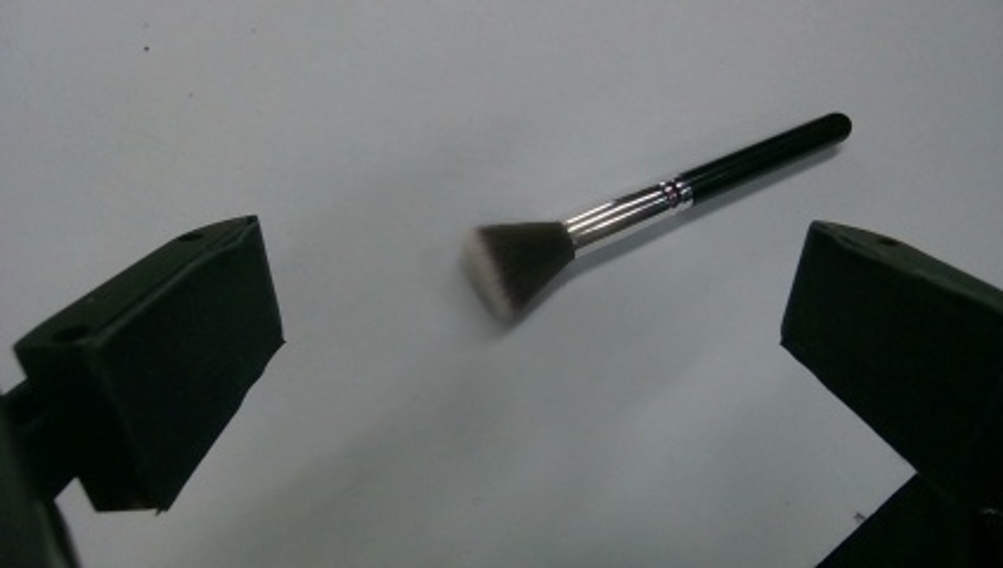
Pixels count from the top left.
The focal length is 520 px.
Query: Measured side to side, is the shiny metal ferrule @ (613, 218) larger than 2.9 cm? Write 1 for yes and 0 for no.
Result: 0
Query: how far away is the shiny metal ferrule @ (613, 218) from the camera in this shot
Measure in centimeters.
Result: 16.6 cm
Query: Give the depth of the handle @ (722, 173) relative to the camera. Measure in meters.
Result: 0.173 m
